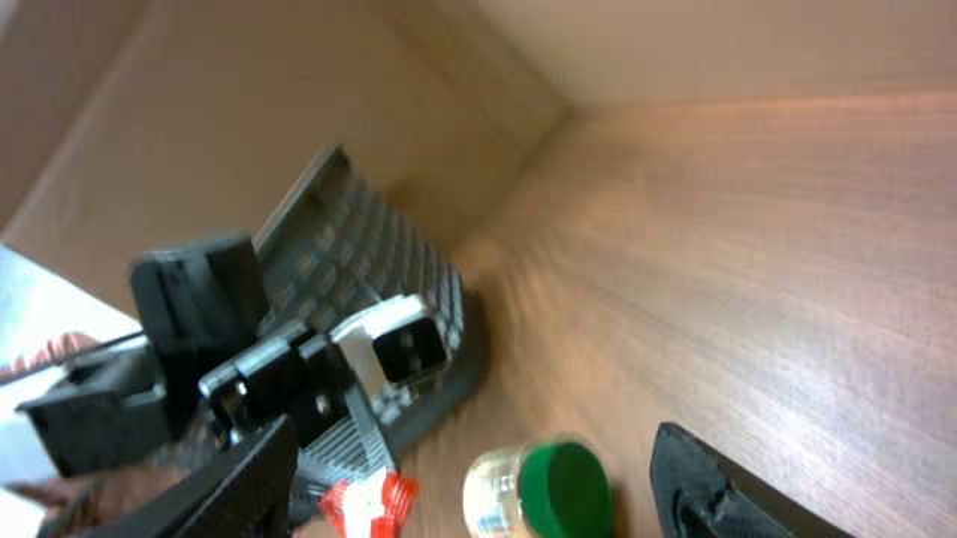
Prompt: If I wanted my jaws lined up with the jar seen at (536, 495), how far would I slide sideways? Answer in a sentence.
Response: For the fingers to line up with the jar seen at (536, 495), the hand should shift 3.7 cm right.

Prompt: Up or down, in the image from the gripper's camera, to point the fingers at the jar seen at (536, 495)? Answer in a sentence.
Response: Aiming the end effector at the jar seen at (536, 495) requires, in the camera image, a move down.

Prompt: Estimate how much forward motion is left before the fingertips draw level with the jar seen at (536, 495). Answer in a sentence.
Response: The jar seen at (536, 495) lies ahead of the gripper tips, along the gripper axis, by 13.7 cm.

